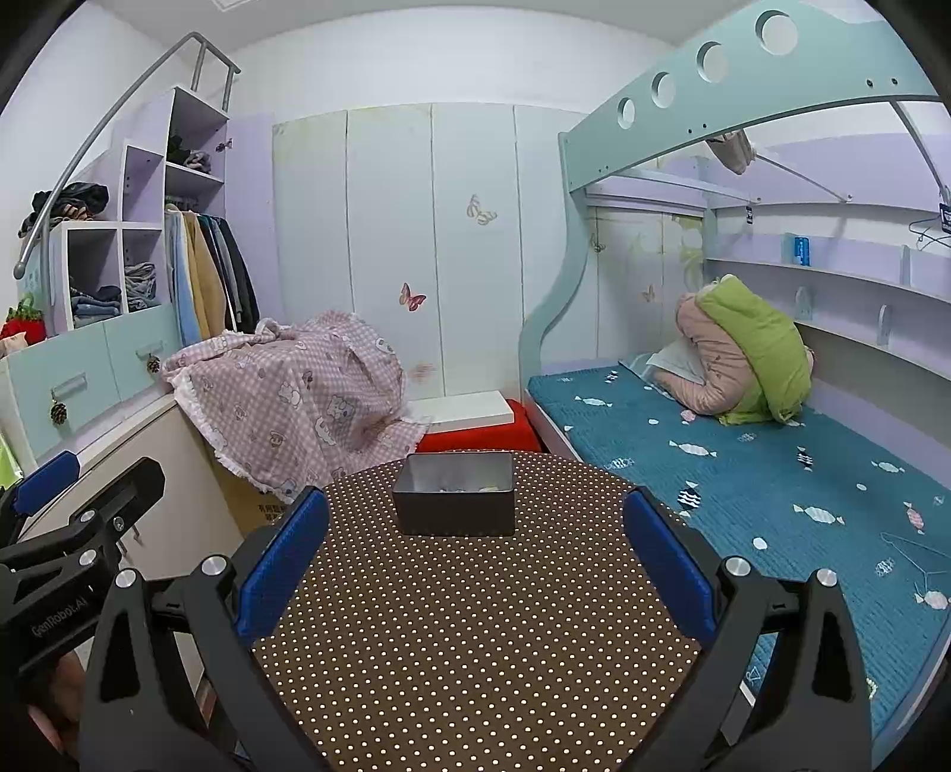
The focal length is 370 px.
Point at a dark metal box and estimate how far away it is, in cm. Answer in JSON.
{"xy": [455, 492], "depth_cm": 40.1}
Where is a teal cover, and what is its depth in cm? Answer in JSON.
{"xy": [743, 475], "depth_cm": 84.7}
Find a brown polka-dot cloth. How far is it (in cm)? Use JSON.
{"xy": [476, 618], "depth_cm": 30.0}
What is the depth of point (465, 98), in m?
1.348
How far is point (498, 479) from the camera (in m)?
0.420
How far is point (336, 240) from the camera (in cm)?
148.9
